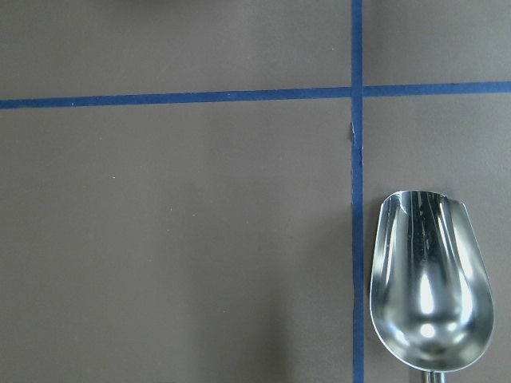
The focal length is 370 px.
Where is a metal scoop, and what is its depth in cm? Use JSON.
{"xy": [432, 301], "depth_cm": 31.9}
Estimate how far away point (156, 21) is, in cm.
37.3
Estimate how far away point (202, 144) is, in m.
0.364
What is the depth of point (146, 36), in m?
0.374
